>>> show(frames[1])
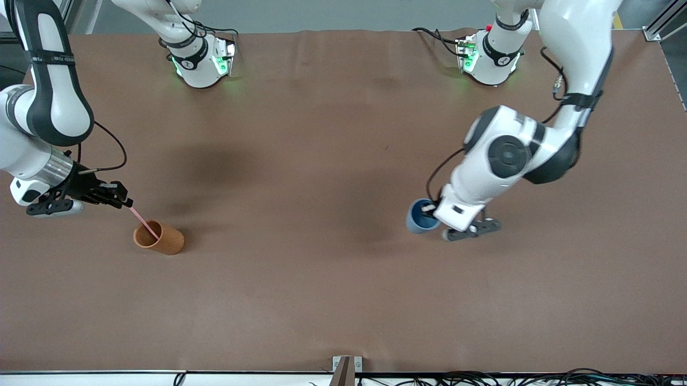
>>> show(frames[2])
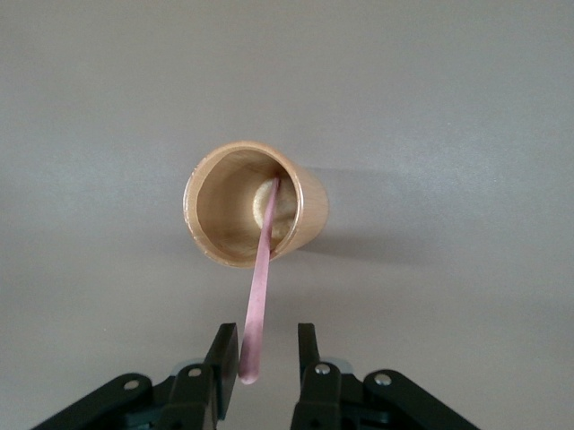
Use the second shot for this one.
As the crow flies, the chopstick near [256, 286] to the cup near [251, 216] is 16.2 cm.
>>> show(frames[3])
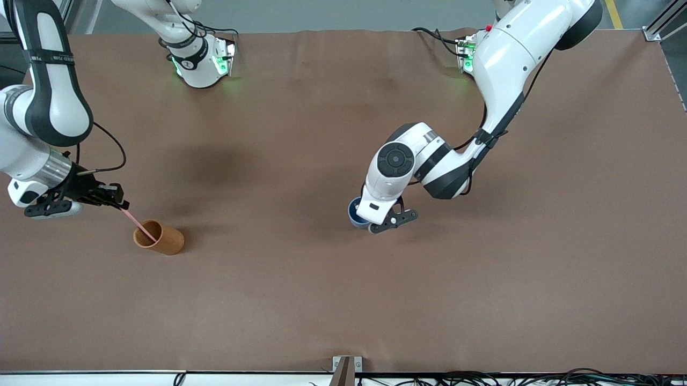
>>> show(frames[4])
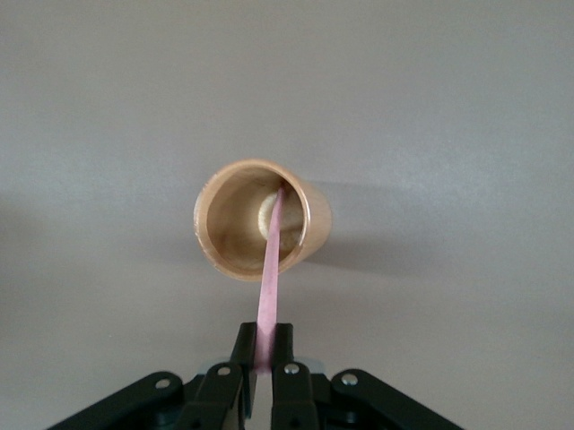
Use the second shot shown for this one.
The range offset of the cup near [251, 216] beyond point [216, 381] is 23.0 cm.
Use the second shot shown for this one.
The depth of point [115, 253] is 39.6 cm.
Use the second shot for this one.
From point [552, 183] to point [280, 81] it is 26.0 cm.
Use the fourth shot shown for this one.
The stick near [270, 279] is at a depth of 18.5 cm.
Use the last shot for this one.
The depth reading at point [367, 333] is 34.0 cm.
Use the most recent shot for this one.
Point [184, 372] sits 38.8 cm from the camera.
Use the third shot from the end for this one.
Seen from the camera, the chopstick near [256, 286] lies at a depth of 19.7 cm.
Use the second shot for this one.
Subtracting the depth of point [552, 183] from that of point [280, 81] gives 5.3 cm.
